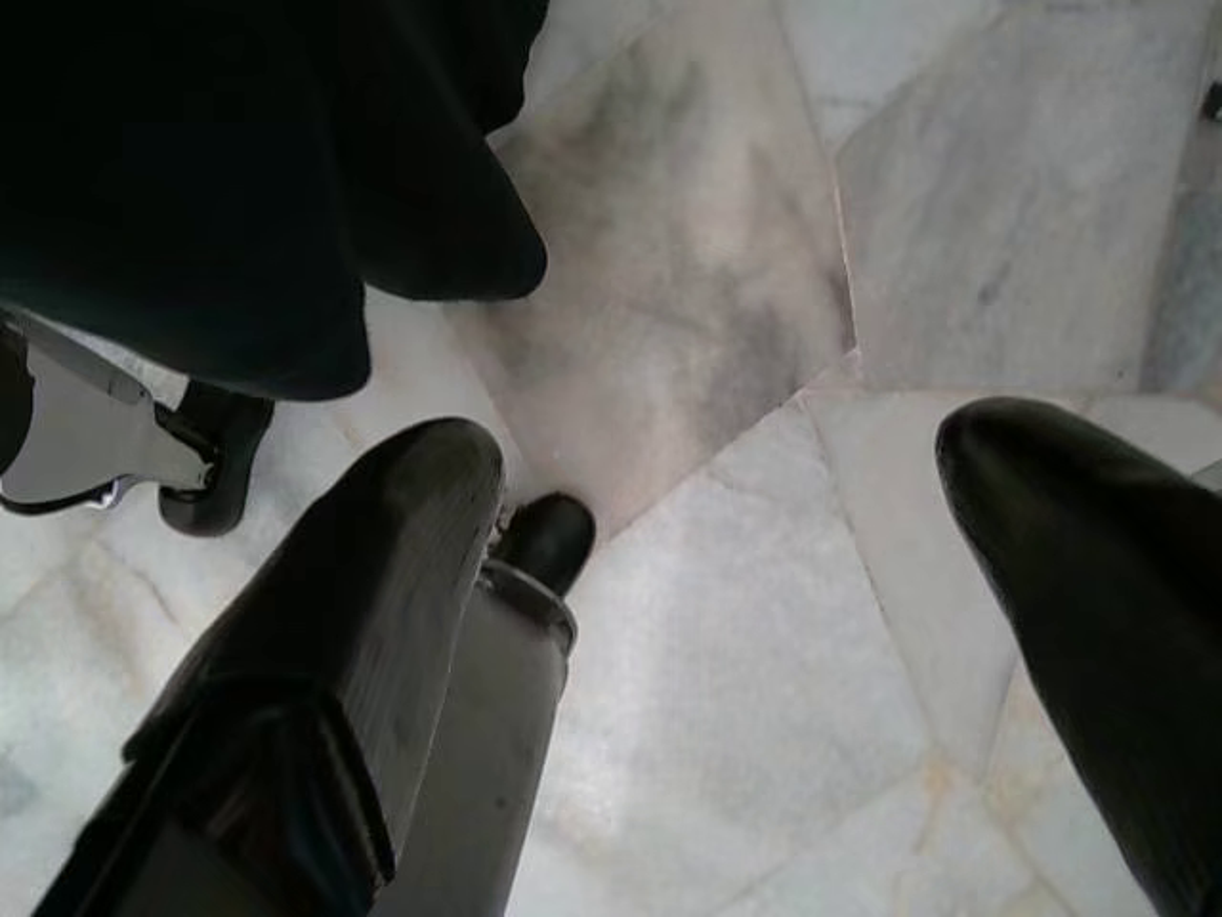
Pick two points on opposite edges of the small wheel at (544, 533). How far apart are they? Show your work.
Physical size: about 6.8 cm
Edges: (515, 516), (587, 559)
Size in pixels = sqrt((587 - 515)^2 + (559 - 516)^2) = 84 px
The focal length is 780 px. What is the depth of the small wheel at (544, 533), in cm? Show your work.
Distance = focal length * physical size / size in pixels = 780 * 6.8 / 84 = 63.1 cm
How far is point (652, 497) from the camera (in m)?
0.649
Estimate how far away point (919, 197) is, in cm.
63.4
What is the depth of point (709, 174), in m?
0.632
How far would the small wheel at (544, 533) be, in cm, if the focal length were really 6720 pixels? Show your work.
Distance = focal length * physical size / size in pixels = 6720 * 6.8 / 84 = 544.0 cm
